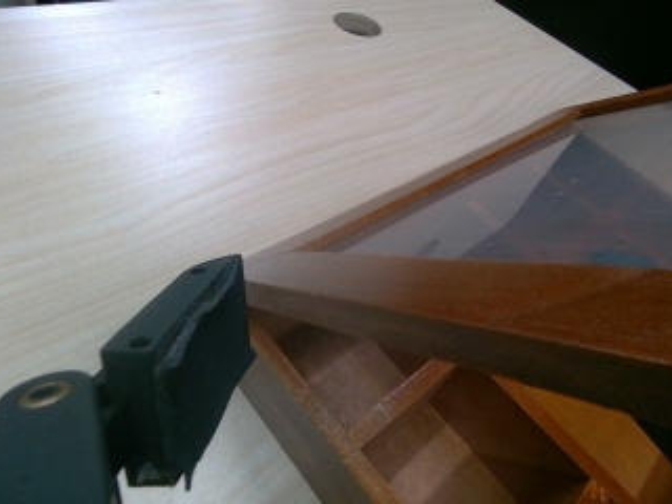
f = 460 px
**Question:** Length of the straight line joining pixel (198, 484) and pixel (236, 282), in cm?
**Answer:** It comes to 12.1 centimetres.

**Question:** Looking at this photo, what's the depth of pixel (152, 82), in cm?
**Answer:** About 32.6 centimetres from the camera.

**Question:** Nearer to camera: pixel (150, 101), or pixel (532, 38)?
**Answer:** Pixel (150, 101), by the look of it.

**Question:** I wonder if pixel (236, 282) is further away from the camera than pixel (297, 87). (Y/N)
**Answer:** N.

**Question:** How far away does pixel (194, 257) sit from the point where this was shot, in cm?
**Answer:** The depth is 23.9 centimetres.

